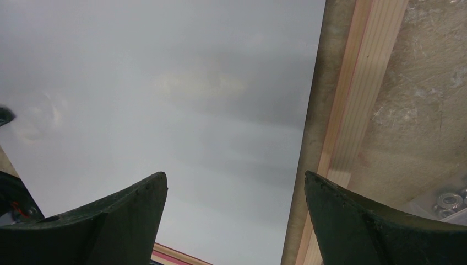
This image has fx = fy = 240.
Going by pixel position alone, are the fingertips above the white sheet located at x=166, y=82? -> no
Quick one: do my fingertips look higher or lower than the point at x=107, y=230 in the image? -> higher
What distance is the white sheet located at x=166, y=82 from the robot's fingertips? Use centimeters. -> roughly 9.8 centimeters
